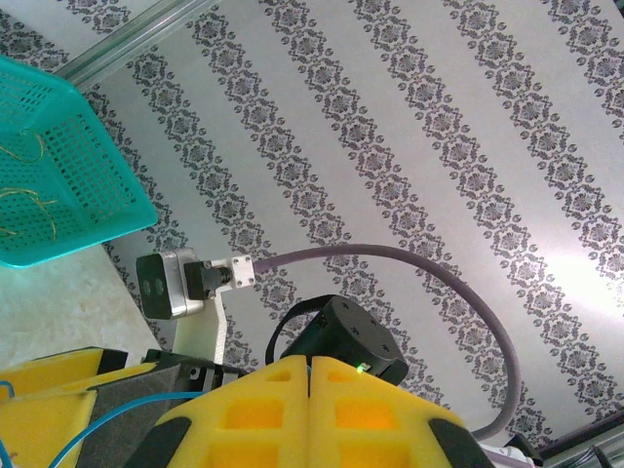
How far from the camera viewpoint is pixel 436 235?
674 millimetres

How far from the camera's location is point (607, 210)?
0.642 m

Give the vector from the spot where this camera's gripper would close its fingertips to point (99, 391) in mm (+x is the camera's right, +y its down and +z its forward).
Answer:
(-82, 27, 57)

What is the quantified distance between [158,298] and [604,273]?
2.407 feet

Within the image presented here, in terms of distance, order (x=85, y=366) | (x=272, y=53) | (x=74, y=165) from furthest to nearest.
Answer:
(x=272, y=53), (x=74, y=165), (x=85, y=366)

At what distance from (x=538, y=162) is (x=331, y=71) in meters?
0.389

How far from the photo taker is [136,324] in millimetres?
616

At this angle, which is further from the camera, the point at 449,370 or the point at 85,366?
the point at 449,370

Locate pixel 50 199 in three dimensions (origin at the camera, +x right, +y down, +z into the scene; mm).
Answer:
(-388, -57, 577)

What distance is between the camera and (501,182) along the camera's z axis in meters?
0.657

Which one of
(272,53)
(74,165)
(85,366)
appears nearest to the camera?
(85,366)

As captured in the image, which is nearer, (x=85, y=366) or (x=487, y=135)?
(x=85, y=366)

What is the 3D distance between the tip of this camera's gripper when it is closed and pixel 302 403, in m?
0.025

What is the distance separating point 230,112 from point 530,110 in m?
0.521

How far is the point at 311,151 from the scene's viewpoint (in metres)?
0.686

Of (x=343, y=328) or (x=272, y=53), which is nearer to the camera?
(x=343, y=328)

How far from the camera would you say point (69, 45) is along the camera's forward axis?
0.649 m

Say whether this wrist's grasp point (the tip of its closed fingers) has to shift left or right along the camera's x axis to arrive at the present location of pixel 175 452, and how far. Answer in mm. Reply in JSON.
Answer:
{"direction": "left", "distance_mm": 20}

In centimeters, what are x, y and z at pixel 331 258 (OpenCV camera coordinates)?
(4.8, 3.9, 69.2)

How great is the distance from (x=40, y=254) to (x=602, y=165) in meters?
0.812

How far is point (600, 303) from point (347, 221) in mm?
457

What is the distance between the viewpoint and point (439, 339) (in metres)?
0.685

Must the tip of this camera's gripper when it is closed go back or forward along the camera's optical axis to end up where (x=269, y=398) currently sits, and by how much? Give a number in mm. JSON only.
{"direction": "back", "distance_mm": 22}

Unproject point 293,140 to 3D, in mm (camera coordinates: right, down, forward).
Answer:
(-21, -173, 688)

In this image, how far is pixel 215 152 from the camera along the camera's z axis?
703 millimetres

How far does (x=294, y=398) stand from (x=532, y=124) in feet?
2.388

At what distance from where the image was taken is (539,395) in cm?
67.4
